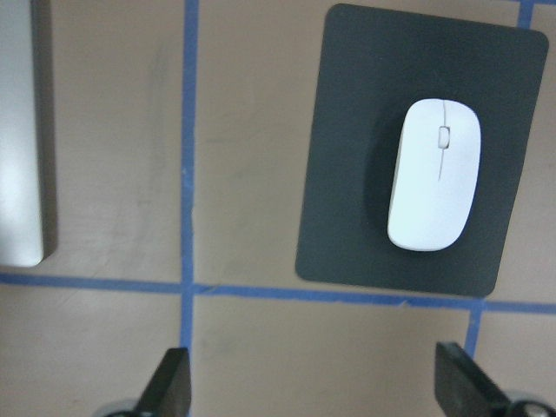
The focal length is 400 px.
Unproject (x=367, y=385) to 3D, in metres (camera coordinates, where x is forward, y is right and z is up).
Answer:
(0.345, 0.075, -0.151)

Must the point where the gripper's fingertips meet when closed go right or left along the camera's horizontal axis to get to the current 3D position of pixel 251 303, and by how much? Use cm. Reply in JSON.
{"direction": "left", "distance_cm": 3.5}

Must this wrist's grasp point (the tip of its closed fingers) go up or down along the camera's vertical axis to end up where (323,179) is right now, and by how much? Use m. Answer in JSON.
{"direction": "up", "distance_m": 0.080}

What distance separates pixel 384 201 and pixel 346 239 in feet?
0.14

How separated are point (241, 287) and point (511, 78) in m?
0.26

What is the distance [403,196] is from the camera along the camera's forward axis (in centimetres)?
29.3

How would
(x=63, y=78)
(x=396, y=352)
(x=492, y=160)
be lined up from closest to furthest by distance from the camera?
(x=63, y=78) < (x=492, y=160) < (x=396, y=352)

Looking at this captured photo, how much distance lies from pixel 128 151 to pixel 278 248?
135mm

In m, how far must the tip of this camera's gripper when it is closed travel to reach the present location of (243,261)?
0.17

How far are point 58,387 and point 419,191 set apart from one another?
333 mm

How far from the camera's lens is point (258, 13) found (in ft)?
0.93

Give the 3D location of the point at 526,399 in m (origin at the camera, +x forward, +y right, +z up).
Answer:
(0.351, 0.217, -0.167)

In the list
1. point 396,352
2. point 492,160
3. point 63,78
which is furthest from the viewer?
point 396,352

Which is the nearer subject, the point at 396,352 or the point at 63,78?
the point at 63,78

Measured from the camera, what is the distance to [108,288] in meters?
0.32

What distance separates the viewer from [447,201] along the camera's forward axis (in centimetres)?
29.5

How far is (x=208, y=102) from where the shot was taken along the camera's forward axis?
0.29m

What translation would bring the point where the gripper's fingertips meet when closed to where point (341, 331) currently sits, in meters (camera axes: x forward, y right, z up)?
(0.174, 0.040, -0.044)

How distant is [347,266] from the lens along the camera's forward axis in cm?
32.3

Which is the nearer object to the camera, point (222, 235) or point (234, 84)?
point (234, 84)

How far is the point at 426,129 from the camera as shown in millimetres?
284

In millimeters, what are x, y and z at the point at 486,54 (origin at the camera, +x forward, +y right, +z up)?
(292, 150, 112)

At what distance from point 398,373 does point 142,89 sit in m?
0.31

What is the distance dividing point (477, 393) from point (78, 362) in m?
0.32

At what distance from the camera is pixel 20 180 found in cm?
29.3

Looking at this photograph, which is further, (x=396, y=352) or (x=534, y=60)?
(x=396, y=352)

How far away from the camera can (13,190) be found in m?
0.29
